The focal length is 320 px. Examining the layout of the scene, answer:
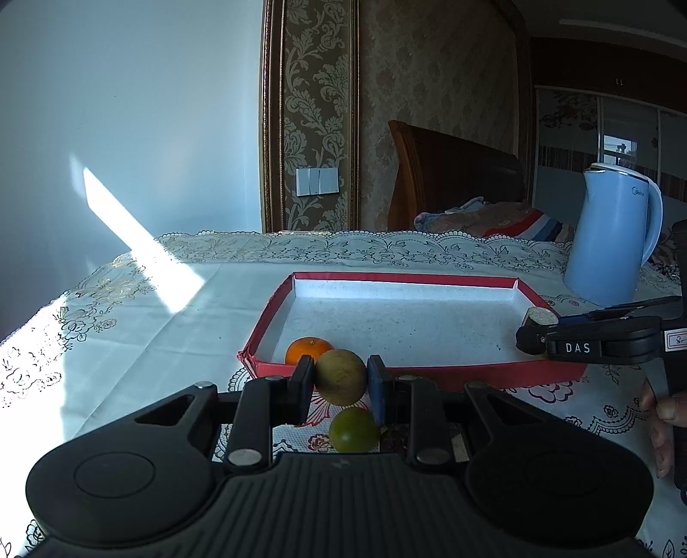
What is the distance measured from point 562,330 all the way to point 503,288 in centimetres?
23.9

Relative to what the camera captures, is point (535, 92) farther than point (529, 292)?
Yes

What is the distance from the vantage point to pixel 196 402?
82 millimetres

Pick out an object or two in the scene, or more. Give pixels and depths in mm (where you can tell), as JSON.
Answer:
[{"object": "brown fruit", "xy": [341, 377], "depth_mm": 140}, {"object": "red tray", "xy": [430, 374]}]

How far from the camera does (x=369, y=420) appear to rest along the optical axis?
19.6 centimetres

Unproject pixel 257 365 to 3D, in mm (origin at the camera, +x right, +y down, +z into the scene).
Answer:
(-63, 62, 237)

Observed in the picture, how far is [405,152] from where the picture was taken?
1251mm

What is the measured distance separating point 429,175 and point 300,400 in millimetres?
1413

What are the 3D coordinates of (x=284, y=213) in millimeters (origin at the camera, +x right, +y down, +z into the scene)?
(-175, -228, 990)

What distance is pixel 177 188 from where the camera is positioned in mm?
803

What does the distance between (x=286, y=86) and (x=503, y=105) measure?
6.879 feet

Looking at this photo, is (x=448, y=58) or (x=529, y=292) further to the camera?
(x=448, y=58)

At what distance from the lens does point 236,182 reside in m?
0.90

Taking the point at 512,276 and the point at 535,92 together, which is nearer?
the point at 512,276

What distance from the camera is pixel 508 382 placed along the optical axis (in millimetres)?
243

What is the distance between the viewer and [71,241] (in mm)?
631

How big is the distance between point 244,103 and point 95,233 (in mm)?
569

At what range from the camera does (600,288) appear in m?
0.40
